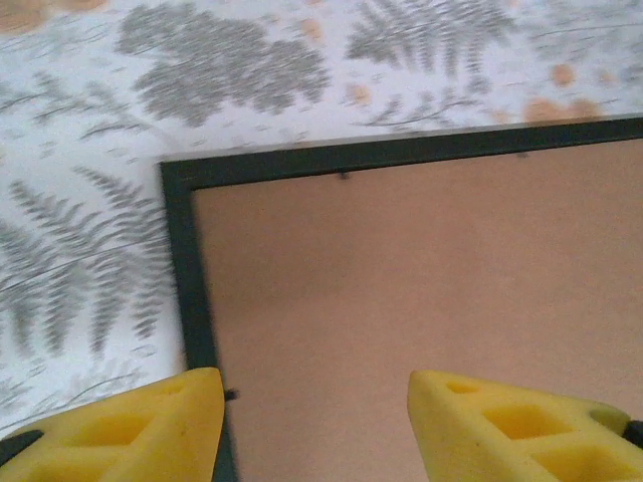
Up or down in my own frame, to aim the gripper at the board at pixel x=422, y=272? Shift down.
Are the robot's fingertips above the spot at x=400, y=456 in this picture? Yes.
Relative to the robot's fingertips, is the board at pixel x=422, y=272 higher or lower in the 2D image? In the 2D image, the board at pixel x=422, y=272 appears higher than the robot's fingertips.
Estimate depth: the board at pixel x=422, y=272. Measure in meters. The depth is 0.239 metres.
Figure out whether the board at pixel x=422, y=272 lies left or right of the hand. The answer is right.
